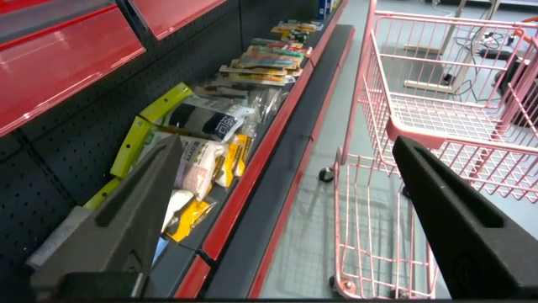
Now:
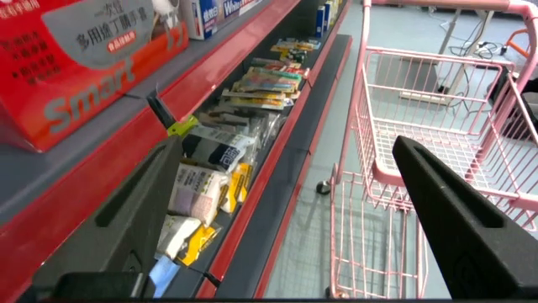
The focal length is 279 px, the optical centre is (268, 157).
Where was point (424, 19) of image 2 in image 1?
[427, 11]
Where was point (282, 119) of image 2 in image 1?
[284, 95]
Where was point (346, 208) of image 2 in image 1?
[351, 195]
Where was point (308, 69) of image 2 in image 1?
[310, 48]
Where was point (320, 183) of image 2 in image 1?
[323, 170]
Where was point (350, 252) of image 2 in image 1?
[356, 240]
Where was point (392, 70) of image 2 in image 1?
[396, 59]
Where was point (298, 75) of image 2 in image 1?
[300, 53]
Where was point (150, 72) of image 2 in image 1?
out of view
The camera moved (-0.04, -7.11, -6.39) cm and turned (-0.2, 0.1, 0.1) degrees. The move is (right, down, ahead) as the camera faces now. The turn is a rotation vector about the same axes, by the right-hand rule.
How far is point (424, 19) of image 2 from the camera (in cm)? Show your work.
Match in image 1: (427, 11)
Lens distortion: small
Without the rotation = (427, 11) rotated by (0.2, -0.1, -0.1) degrees = (426, 10)
Disparity in y = 10 - 19 = -9 px, too small to triangulate
Depth by eye ~ 312.0 cm
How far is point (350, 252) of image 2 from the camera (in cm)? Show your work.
Match in image 1: (356, 240)
Lens distortion: small
Without the rotation = (356, 240) rotated by (0.2, -0.1, -0.1) degrees = (356, 239)
Disparity in y = 239 - 252 = -13 px
Pixels from centre = 239 - 157 = 82 px
Depth = (focal length * move down - pixels from centre * move ahead) / disparity = (279 * (-7.11) - 82 * (-6.39)) / (-13) = (-1983.69 - (-523.98)) / (-13) = -1459.71 / (-13) = 112.3 cm
